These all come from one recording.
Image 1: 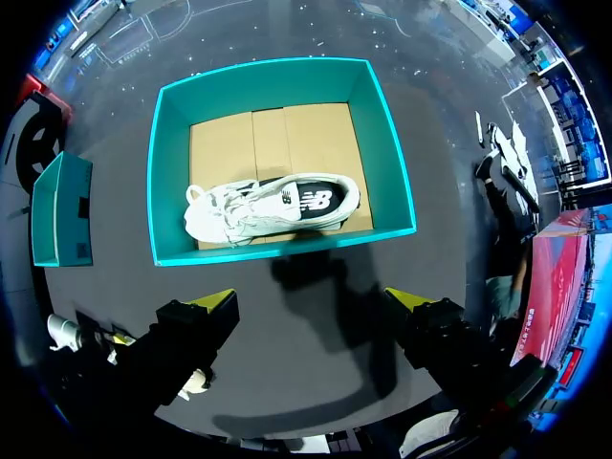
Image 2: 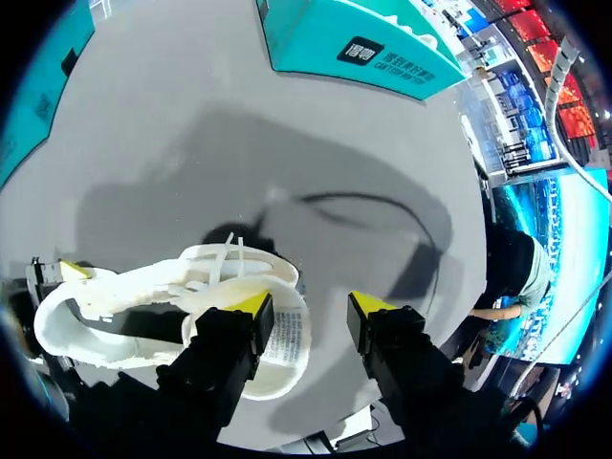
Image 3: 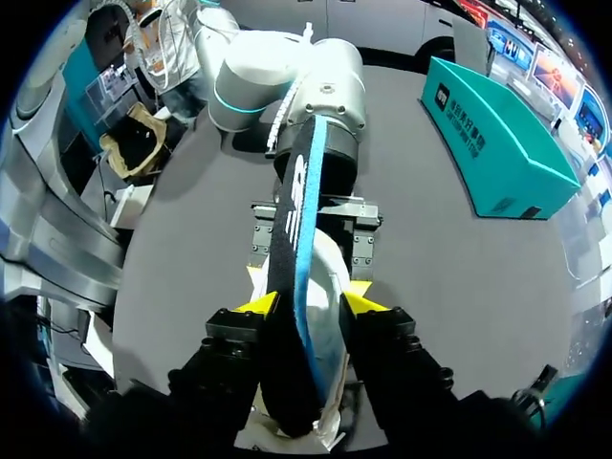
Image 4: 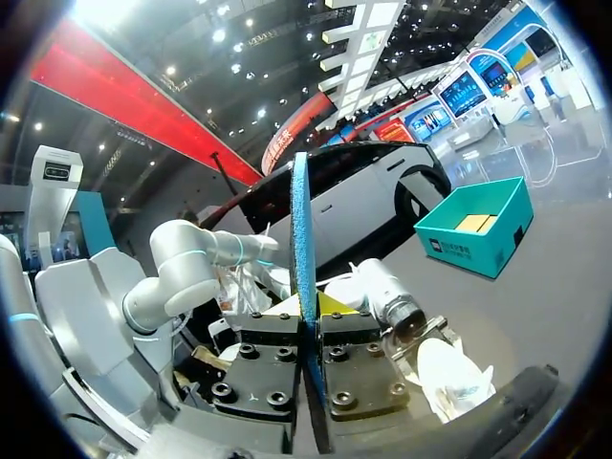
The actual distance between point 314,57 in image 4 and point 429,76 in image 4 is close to 522.4 centimetres.
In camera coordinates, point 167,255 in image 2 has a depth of 17.3 centimetres.
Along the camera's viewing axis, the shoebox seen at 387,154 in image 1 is 28.9 centimetres out.
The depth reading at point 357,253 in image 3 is 18.6 centimetres.
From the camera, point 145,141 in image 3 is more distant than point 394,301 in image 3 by 102.9 centimetres.
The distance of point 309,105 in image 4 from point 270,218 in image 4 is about 499.2 centimetres.
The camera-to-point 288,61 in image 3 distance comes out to 19.6 centimetres.
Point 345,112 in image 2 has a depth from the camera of 27.2 centimetres.
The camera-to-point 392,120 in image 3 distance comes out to 37.5 centimetres.
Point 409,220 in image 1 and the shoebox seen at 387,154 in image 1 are 10.9 centimetres apart.
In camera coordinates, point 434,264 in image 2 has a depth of 34.2 centimetres.
